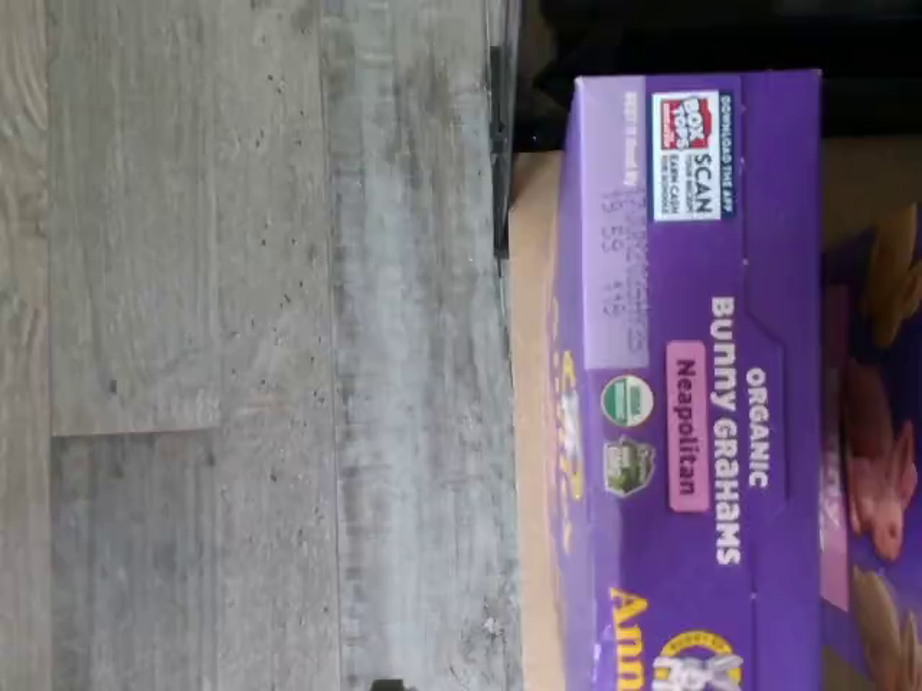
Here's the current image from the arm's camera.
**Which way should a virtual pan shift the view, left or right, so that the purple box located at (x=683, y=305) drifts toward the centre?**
right

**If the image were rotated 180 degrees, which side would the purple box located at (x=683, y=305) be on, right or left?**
left

